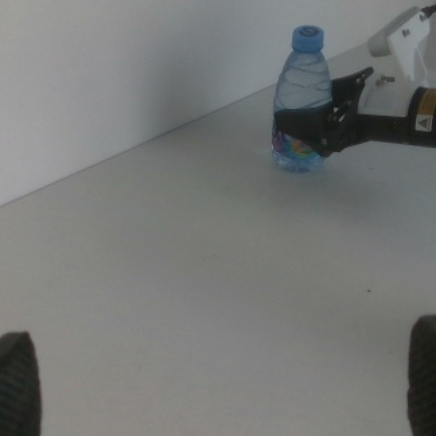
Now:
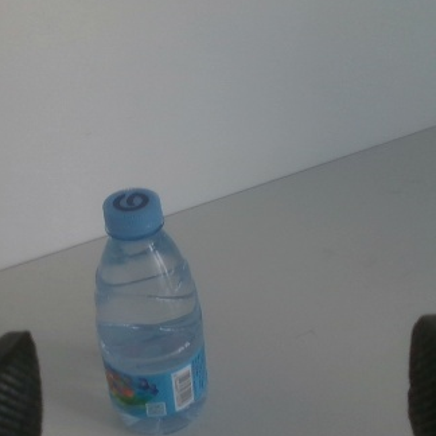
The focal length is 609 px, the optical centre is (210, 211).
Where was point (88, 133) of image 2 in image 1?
[23, 107]
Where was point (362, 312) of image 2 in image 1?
[258, 235]
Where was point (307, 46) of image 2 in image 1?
[203, 12]
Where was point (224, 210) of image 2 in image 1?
[146, 154]
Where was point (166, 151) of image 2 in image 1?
[91, 113]
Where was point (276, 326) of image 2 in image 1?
[193, 252]
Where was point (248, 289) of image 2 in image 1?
[170, 224]
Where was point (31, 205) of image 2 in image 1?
out of view
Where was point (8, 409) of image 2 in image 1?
on the gripper
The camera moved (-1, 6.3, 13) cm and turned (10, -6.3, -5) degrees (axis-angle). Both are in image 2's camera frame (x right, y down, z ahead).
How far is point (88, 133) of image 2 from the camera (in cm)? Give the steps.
Same point in image 1: (23, 107)
Lens distortion: small
Corrected for the turn = (23, 107) rotated by (-10, 6.3, 5) degrees = (101, 203)
Shift in y = 203 - 133 = 70 px
Pixels from centre = 203 - 211 = -8 px
Depth = (focal length × move down - pixels from centre × move ahead) / shift = (609 × 6.3 - (-8) × 13) / 70 = (3836.7 - (-104)) / 70 = 3940.7 / 70 = 56.3 cm
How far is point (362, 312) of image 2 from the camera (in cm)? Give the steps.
Same point in image 1: (258, 235)
Lens distortion: small
Corrected for the turn = (258, 235) rotated by (-10, 6.3, 5) degrees = (321, 352)
Shift in x = 321 - 362 = -41 px
Pixels from centre = 321 - 210 = 111 px
Depth = (focal length × move right - pixels from centre × move ahead) / shift = (609 × (-1) - 111 × 13) / (-41) = (-609 - 1443) / (-41) = -2052 / (-41) = 50.0 cm
